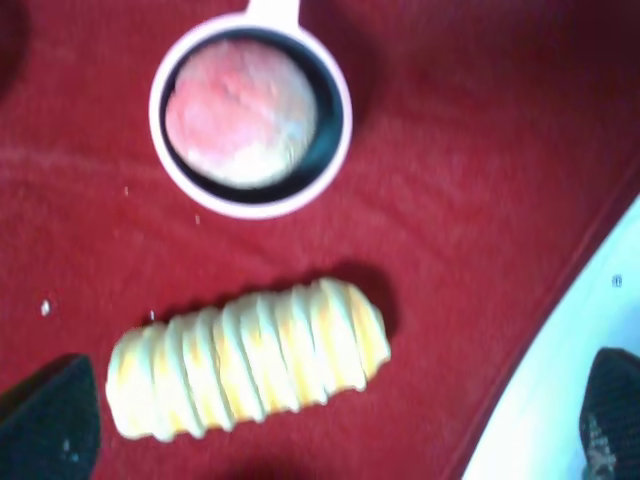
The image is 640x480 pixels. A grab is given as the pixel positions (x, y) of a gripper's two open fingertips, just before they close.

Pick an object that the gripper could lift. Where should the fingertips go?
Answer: [[233, 282], [268, 421]]

